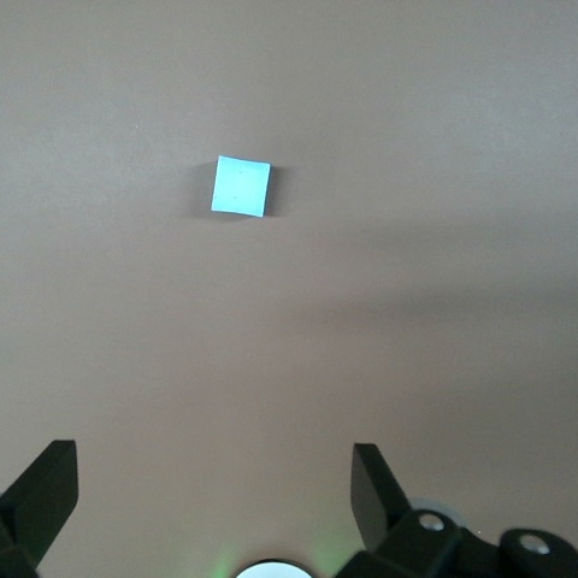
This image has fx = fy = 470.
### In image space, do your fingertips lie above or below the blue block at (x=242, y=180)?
The fingertips appear below the blue block at (x=242, y=180) in the picture.

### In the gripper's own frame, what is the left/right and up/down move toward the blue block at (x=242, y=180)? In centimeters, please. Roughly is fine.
It's 1 centimeter to the right and 16 centimeters up in the gripper's frame.

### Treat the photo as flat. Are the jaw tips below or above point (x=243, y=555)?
The jaw tips appear above point (x=243, y=555) in the photo.

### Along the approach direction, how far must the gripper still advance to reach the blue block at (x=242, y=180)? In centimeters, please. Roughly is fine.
38 centimeters in the pointing direction.

